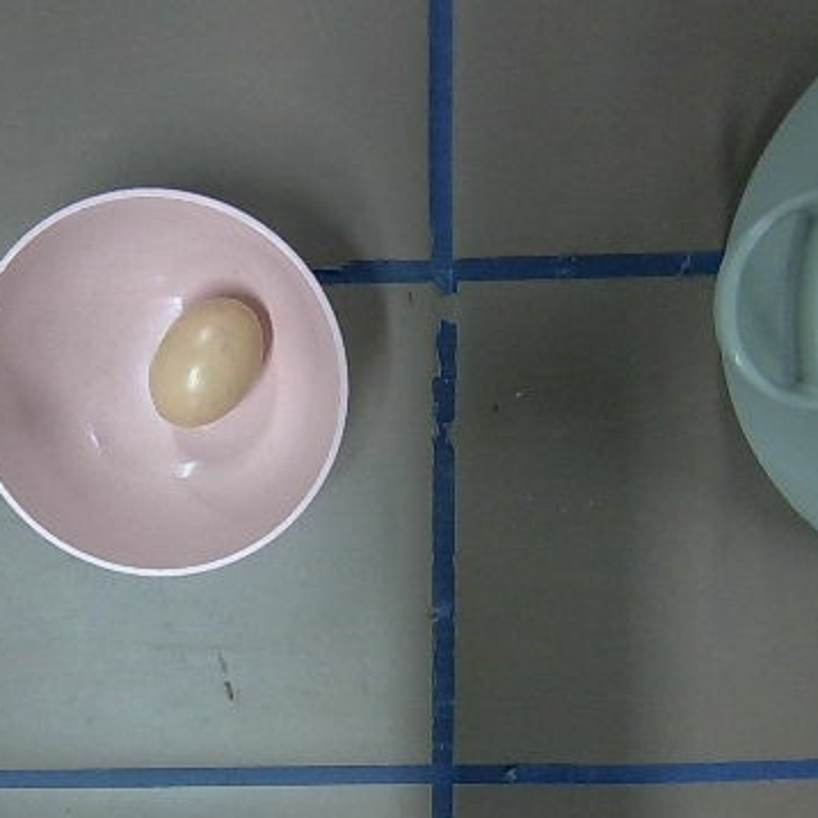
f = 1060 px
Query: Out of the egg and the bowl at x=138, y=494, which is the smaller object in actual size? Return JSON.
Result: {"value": "egg"}
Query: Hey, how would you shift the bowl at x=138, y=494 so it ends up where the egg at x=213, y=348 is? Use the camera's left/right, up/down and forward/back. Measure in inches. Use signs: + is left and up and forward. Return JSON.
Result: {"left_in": -1, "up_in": 2, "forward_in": -1}
